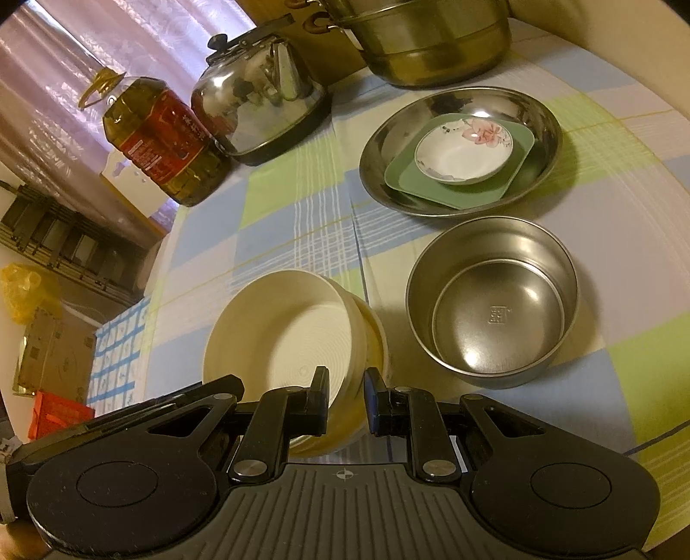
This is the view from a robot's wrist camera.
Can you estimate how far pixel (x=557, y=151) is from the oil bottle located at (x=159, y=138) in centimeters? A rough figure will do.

Looks like 60 cm.

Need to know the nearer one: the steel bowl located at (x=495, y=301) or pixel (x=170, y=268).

Going with the steel bowl located at (x=495, y=301).

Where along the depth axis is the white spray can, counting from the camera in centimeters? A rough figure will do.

I don't see the white spray can anywhere in the frame.

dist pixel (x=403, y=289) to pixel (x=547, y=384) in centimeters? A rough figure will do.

roughly 14 cm

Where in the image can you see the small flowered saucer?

(x=464, y=153)

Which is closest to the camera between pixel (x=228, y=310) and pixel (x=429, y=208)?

Pixel (x=228, y=310) sits closer.

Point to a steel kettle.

(x=258, y=94)

